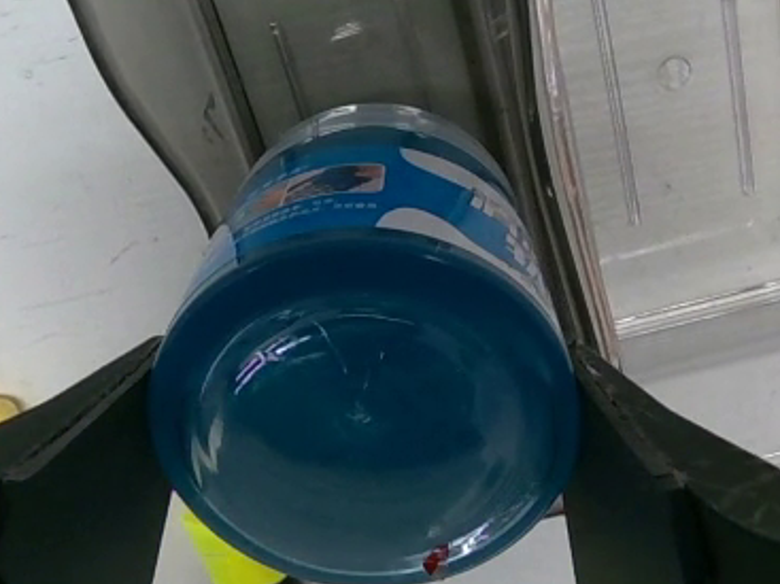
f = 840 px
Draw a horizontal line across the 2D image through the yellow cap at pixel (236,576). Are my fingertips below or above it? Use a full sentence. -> In the 2D image, the fingertips are above the yellow cap at pixel (236,576).
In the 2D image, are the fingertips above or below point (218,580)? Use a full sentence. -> In the 2D image, the fingertips are above point (218,580).
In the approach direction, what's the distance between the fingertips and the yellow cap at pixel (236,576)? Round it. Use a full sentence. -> The gripper's remaining advance to be level with the yellow cap at pixel (236,576) is 1 cm.
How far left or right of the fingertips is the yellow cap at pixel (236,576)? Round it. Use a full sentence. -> Seen from the wrist camera, the yellow cap at pixel (236,576) is offset from the fingertips by 5 cm left.
